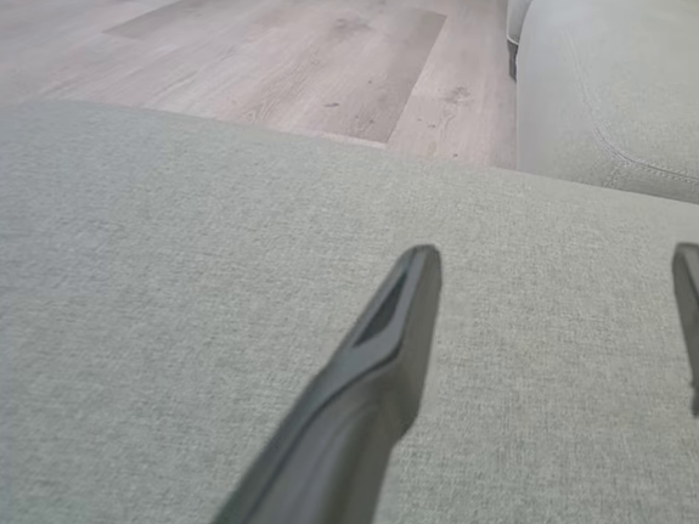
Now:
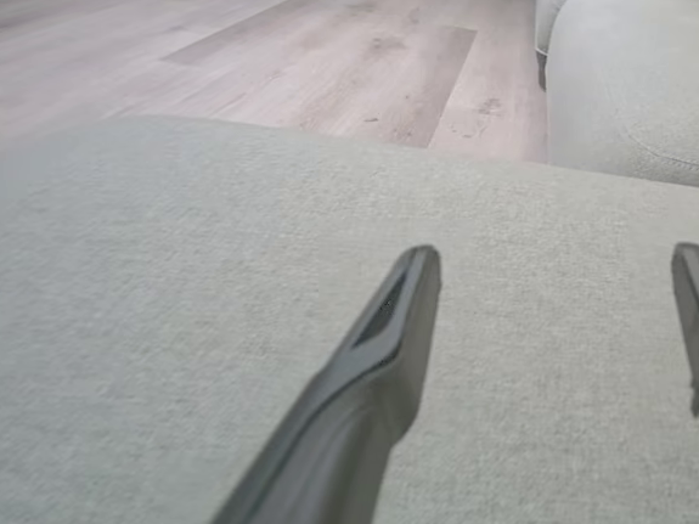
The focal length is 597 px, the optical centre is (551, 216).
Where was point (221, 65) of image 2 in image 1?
[172, 40]
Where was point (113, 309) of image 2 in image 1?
out of view
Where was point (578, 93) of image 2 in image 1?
[549, 88]
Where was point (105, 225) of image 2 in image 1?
out of view
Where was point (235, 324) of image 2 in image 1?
[128, 375]
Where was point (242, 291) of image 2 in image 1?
[142, 331]
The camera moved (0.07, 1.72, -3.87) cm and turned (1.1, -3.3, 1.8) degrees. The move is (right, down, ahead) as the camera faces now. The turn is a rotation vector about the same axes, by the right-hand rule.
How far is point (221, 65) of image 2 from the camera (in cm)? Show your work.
Same point in image 1: (172, 40)
Lens distortion: small
Corrected for the turn = (172, 40) rotated by (-1.1, 3.3, -1.8) degrees = (215, 69)
Disparity in x = 215 - 221 = -6 px, too small to triangulate
Estimated depth ~ 149.9 cm
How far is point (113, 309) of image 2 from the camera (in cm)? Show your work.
Same point in image 1: out of view, so can't triangulate
Estimated depth ~ 23.4 cm
